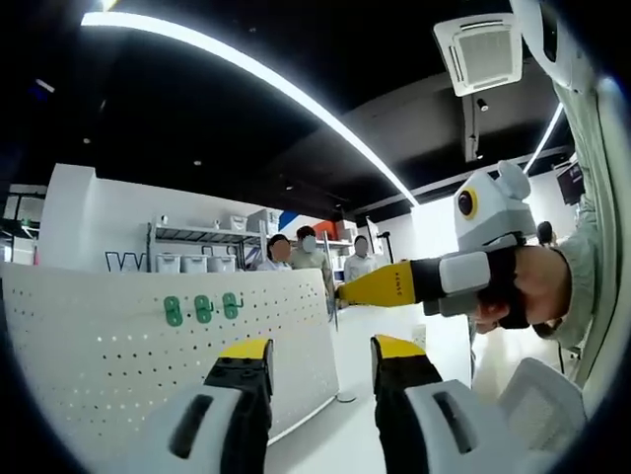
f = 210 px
So how far away from us is pixel <278, 115> in this picture? No need to be exact.
7 feet.
How far into the scene is pixel <415, 241>, counting from the camera? No need to be exact.
17 feet.
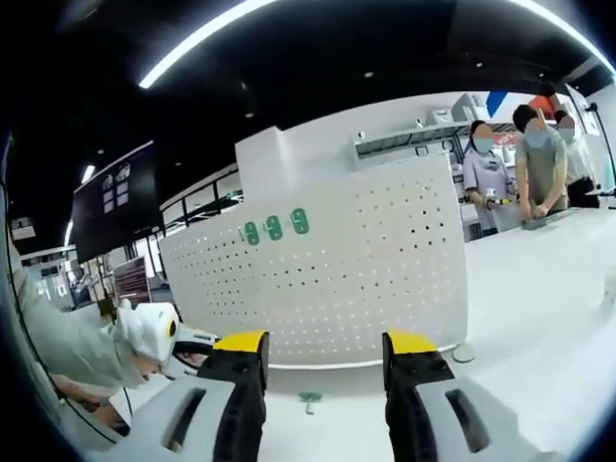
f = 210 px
So how far away from us is pixel <407, 112> in this picture? No need to be exact.
8 feet.
How far into the scene is the plate located at <350, 278>, counting from the camera? No need to be exact.
1 foot.
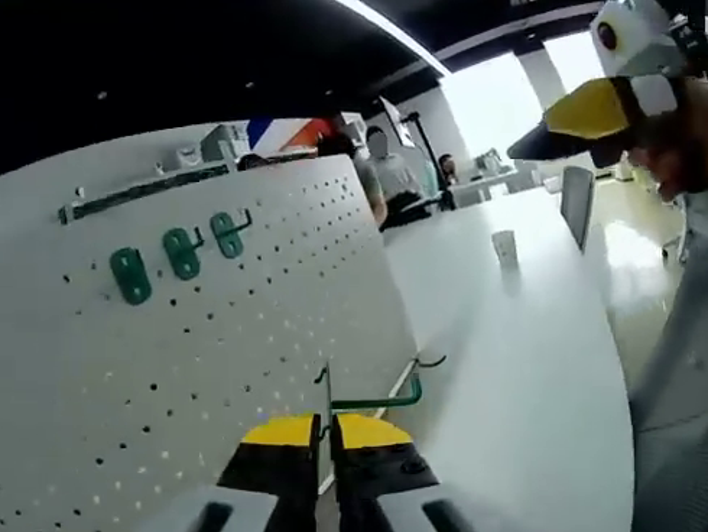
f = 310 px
So how far away from us is pixel <541, 289> in this picture? No need to be exact.
2 feet.
How far into the scene is pixel <557, 221>, counting from the camera? No need to be exact.
3 feet.
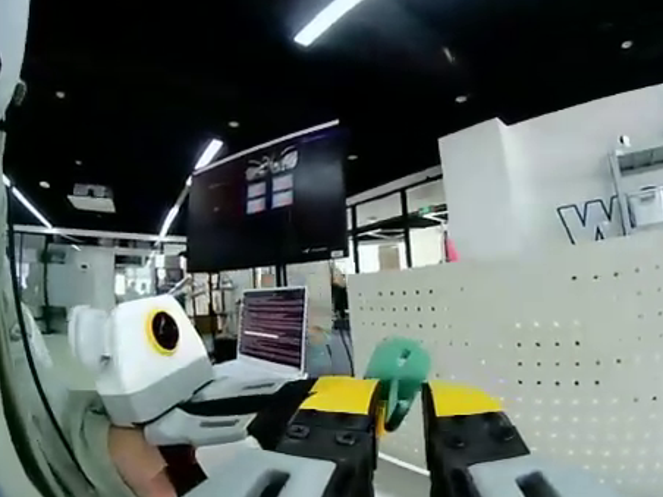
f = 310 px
How far into the scene is pixel <506, 361>, counting from the camera? No need to be exact.
1 foot.
